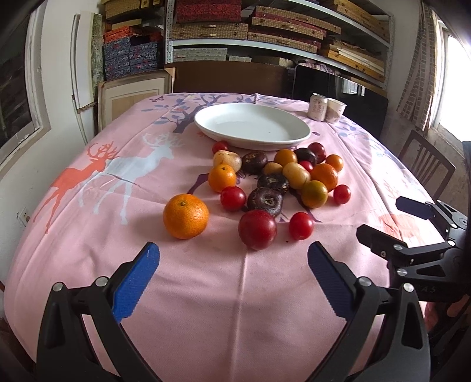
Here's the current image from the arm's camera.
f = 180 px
Would you say the pink deer-print tablecloth at column 206, row 293 or the empty white plate at column 251, row 126 is farther from the camera? -> The empty white plate.
How wide is the dark red plum at column 257, row 230, for grasping purposes? -> 36 mm.
Along the viewing direction, how far away is the red tomato at column 301, row 225? -> 178 mm.
What depth does the camera see the dark red plum at column 257, row 230 at? -> 162 mm.
